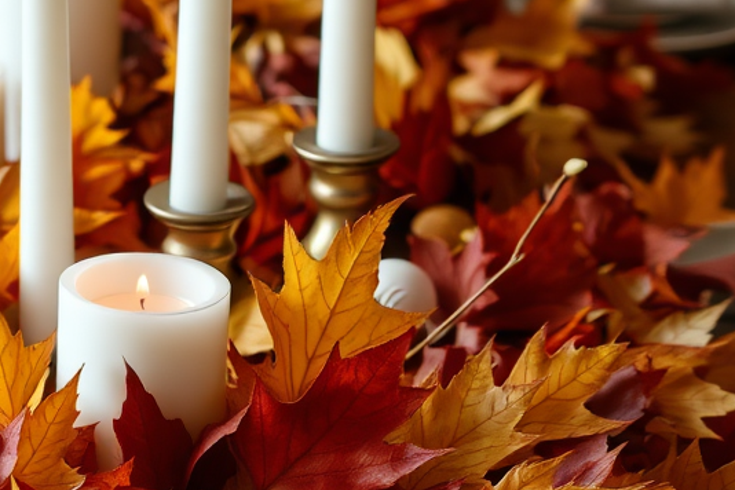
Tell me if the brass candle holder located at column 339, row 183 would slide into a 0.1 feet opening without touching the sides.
No
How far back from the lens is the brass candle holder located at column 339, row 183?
Around 5 feet
